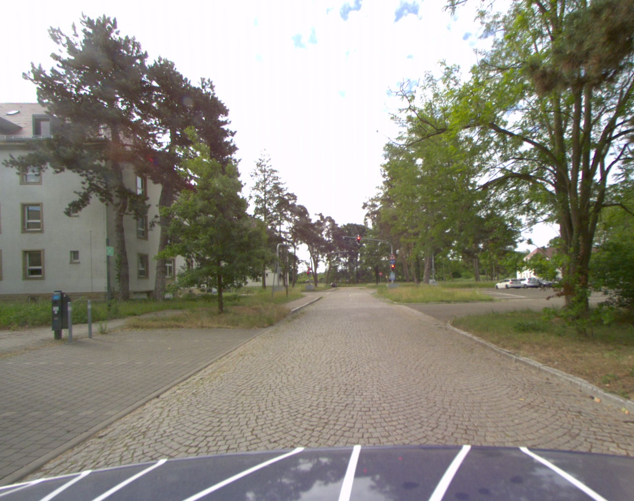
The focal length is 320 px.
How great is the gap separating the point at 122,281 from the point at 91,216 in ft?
22.1

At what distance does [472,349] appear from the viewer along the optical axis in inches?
289

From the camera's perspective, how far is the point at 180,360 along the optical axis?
779 cm

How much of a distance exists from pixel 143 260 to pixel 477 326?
29504 millimetres

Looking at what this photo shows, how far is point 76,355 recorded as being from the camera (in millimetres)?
8601

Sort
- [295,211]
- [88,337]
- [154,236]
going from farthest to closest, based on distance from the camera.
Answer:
[295,211], [154,236], [88,337]

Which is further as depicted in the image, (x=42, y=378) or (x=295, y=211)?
(x=295, y=211)

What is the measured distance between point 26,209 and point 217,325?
76.7ft

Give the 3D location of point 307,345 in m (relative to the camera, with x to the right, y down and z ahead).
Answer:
(-0.21, 2.56, 8.60)

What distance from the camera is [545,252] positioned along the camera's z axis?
6.63 metres

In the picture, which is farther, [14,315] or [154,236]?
[154,236]

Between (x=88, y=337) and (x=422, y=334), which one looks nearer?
(x=422, y=334)

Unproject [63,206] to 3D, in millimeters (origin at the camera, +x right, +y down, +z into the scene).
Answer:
(-18171, -2967, 26807)

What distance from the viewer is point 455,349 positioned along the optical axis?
7.36 m

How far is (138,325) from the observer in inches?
489

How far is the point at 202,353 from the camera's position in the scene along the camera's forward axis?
836cm

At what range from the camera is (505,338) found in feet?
23.5

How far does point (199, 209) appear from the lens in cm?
1377

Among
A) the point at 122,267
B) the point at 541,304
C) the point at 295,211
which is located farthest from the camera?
the point at 295,211

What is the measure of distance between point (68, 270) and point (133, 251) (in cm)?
440

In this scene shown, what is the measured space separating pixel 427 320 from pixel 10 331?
14914 mm

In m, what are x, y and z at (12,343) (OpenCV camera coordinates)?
(-8.52, 2.72, 10.20)

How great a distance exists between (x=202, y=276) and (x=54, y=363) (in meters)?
5.97
